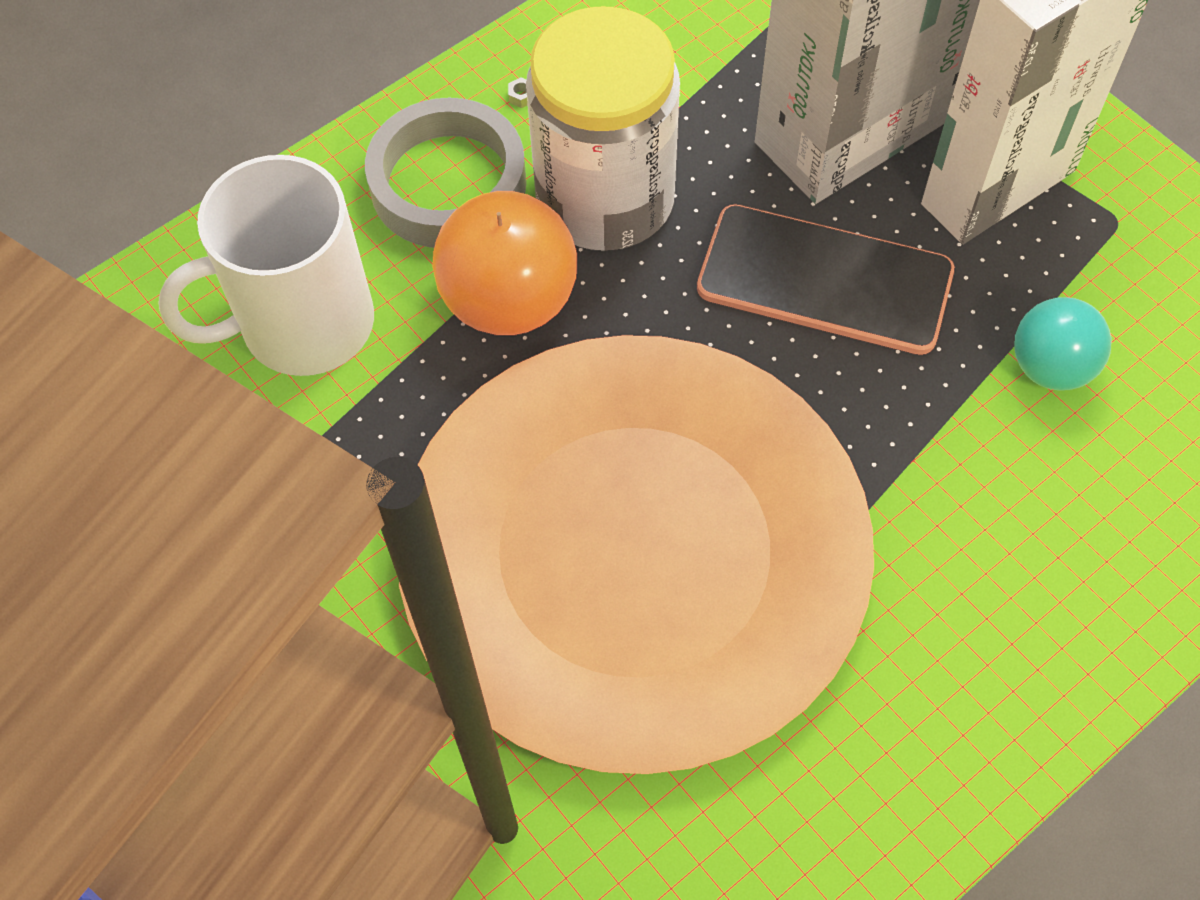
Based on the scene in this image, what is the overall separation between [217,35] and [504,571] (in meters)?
1.362

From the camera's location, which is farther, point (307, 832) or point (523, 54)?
point (523, 54)

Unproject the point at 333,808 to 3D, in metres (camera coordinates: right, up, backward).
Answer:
(-0.099, -0.134, -0.562)

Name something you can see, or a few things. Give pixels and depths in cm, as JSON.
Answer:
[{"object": "plate", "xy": [648, 551], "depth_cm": 82.6}, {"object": "nut", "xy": [516, 88], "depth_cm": 97.8}]

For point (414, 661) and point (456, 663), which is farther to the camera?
point (414, 661)

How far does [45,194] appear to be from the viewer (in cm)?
184.5

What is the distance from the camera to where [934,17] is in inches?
33.35

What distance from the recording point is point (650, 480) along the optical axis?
846 millimetres

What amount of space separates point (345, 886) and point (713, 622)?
0.762 feet

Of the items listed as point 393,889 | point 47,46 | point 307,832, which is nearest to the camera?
point 307,832

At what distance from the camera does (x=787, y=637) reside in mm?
795

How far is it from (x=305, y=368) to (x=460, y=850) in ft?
0.978

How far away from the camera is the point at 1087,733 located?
0.781 metres

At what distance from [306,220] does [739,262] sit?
0.258m

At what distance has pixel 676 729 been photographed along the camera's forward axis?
771 mm

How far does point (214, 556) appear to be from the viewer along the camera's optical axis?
0.398 m

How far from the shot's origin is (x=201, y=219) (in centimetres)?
81.0

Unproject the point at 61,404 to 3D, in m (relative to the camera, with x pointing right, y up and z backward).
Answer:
(-0.150, 0.013, -0.420)
